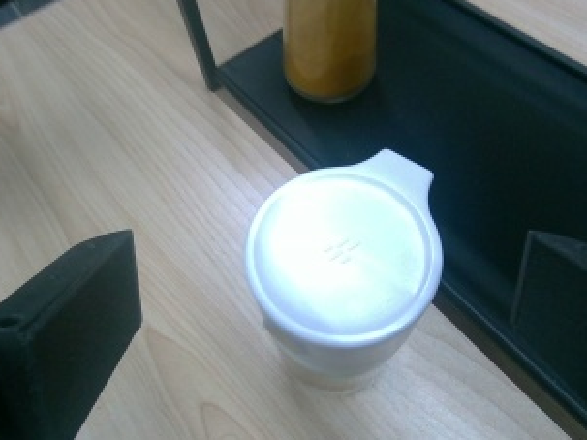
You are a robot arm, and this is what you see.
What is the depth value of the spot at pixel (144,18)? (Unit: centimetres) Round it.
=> The camera is 51 centimetres from the spot at pixel (144,18).
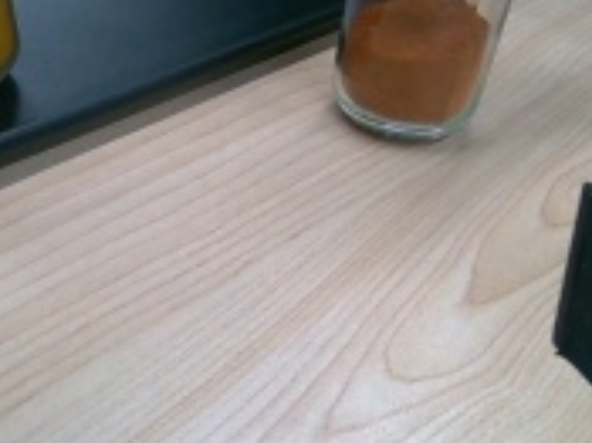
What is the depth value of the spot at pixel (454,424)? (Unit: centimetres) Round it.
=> The camera is 23 centimetres from the spot at pixel (454,424).
